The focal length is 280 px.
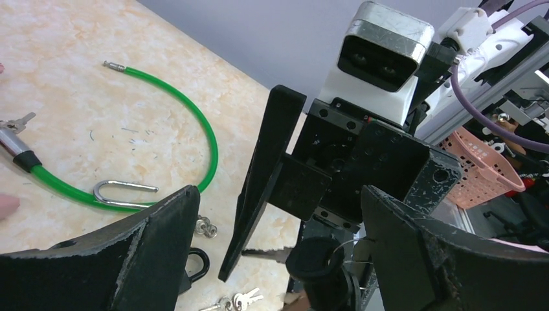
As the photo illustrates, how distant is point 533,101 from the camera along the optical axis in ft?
2.69

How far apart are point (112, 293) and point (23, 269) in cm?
3.0

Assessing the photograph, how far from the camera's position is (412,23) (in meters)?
0.14

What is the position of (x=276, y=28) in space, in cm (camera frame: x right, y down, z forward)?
(-0.6, -33.2, 72.7)

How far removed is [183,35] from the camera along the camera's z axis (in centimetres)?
70.3

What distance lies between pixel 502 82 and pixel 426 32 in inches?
27.57

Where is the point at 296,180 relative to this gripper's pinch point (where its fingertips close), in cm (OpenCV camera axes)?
(1.3, -0.1, 5.9)

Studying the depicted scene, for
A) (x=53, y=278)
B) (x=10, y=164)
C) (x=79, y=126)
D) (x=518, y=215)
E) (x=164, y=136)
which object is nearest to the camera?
(x=53, y=278)

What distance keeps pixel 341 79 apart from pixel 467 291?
14.7cm

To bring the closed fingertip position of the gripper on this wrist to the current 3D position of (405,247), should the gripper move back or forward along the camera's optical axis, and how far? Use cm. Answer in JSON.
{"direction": "back", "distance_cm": 5.4}

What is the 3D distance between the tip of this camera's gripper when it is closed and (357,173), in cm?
6.7

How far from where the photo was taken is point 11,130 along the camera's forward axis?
1.144 feet

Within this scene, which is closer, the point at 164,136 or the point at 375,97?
the point at 375,97

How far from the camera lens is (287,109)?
0.17m

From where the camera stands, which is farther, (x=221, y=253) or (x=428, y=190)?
(x=221, y=253)

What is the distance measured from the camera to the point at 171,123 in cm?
50.0

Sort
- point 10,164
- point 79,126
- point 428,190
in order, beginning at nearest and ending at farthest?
point 428,190 < point 10,164 < point 79,126

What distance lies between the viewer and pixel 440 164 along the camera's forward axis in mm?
157

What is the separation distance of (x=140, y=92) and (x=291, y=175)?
420mm

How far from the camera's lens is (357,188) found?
0.640ft

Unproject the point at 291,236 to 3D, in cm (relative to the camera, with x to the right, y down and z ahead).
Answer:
(2.2, 13.9, 48.4)

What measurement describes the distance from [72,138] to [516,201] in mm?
4375

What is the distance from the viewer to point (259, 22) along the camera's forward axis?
2.385ft

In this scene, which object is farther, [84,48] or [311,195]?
[84,48]

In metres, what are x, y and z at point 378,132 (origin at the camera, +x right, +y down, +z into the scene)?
(0.061, -0.014, 0.173)

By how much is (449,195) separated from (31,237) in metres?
1.02

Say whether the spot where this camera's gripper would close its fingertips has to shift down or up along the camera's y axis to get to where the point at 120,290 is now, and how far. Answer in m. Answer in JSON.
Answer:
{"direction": "down", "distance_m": 0.018}
